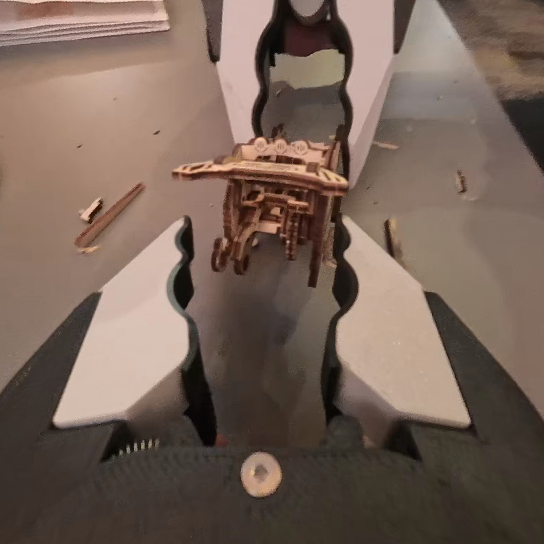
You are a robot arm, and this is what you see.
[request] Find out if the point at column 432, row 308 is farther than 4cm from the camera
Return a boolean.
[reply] true
